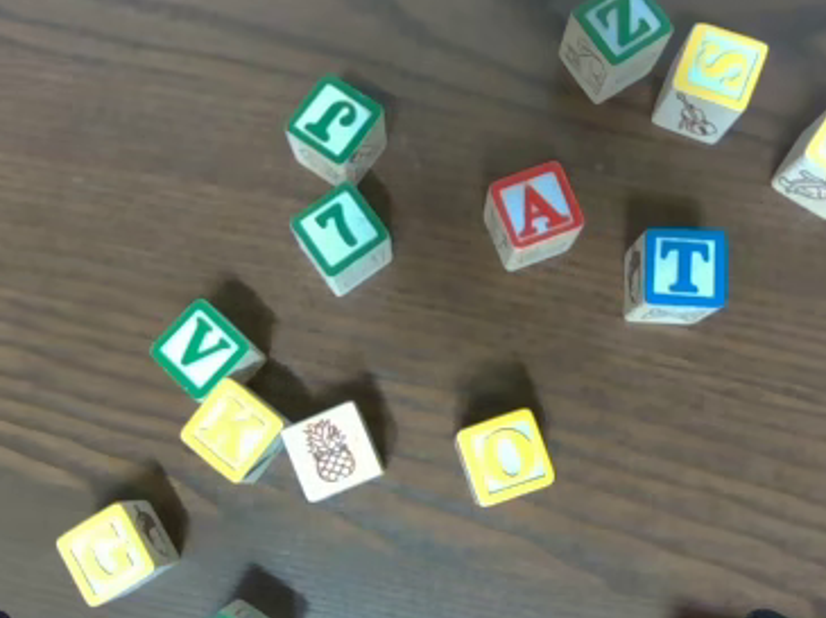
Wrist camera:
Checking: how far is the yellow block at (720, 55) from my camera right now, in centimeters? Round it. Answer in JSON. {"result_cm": 29}
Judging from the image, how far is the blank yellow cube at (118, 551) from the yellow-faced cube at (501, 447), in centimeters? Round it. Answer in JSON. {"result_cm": 15}
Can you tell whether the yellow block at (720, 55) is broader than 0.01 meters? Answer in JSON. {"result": true}
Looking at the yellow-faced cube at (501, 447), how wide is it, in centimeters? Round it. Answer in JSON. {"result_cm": 3}
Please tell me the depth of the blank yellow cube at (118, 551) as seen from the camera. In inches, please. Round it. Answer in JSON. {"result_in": 11}
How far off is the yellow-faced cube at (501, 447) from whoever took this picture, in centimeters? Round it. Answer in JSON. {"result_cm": 27}
